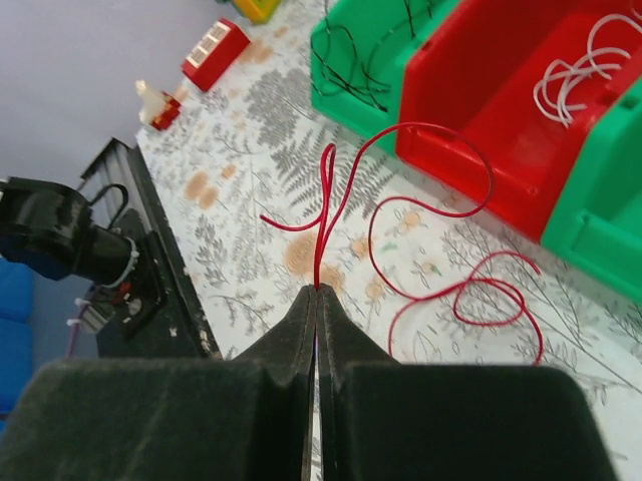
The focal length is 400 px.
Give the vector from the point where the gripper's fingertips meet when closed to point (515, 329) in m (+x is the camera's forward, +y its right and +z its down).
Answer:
(0.076, 0.113, 0.029)

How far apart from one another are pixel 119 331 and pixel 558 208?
1.449 feet

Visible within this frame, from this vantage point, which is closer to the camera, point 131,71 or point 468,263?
point 468,263

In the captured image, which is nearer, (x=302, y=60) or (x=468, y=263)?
(x=468, y=263)

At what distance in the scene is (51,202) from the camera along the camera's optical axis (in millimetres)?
385

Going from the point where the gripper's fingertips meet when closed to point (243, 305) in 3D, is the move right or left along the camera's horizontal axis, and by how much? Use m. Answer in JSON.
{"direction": "left", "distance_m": 0.069}

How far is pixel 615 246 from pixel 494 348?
8.5 cm

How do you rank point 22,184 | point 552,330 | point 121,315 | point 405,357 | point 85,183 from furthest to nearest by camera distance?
point 85,183 > point 121,315 > point 22,184 > point 405,357 > point 552,330

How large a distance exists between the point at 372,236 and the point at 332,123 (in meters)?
0.143

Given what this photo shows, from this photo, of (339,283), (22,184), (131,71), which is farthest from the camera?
(131,71)

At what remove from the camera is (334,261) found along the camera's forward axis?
1.044ft

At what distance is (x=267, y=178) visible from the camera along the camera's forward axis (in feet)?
1.346

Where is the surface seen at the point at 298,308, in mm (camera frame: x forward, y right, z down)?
(116, -7, 19)

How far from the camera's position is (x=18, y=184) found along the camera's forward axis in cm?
37.7

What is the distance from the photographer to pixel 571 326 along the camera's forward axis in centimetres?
21.1

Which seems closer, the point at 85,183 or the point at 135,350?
the point at 135,350

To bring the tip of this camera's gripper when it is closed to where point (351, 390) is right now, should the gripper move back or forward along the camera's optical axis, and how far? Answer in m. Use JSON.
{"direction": "back", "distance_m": 0.116}

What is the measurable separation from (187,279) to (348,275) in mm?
209

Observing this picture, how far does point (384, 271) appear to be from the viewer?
28.9 centimetres

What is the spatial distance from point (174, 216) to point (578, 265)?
425mm

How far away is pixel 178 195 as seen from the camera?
0.498 m

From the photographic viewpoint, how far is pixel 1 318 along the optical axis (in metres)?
0.558

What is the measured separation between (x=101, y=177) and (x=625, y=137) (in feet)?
2.367

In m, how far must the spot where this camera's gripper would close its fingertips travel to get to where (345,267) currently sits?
0.162

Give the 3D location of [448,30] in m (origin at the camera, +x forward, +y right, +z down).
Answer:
(0.241, 0.079, -0.132)

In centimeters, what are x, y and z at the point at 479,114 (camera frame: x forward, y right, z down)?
(29.3, 11.9, -9.8)

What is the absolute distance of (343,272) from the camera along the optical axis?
0.309 meters
